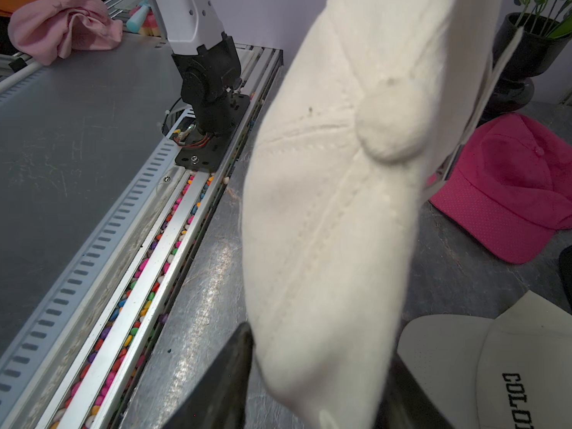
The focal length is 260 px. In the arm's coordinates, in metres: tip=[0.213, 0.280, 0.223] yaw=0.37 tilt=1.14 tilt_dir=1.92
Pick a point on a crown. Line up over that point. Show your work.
Crown: pixel (333, 207)
Spot straight below the gripper: (294, 386)
Offset right in the image ≈ 0.004 m
Offset up in the image ≈ 0.016 m
Image right, in the arm's axes = (cos(yaw), sin(yaw)) = (cos(0.37), sin(0.37)) = (0.932, 0.362)
Image up, in the arm's axes = (-sin(yaw), cos(yaw)) = (-0.362, 0.932)
Move = offset right · image right + offset up · image up = 0.004 · (0.932, 0.362) + 0.016 · (-0.362, 0.932) = (-0.002, 0.016) m
Goal = tip + move = (0.213, 0.280) + (-0.002, 0.016) = (0.211, 0.296) m
Length of the move = √((-0.002)² + 0.016²) = 0.016 m
Lined up already (within 0.02 m)? 0.016 < 0.02, so yes
